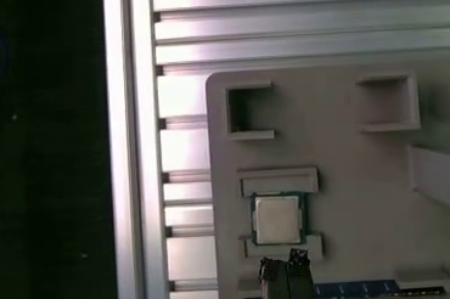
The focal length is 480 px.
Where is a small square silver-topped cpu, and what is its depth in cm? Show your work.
Location: (277, 215)
Endpoints: (253, 219), (303, 219)
Size in the image = 303 − 253 = 50 px
Physical size ≈ 3.4 cm
Distance from the camera = focal length × physical size / size in the image = 480 × 3.4 / 50 = 32.6 cm
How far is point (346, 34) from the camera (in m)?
0.356
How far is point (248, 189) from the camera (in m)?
0.337
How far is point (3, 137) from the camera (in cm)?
122.0
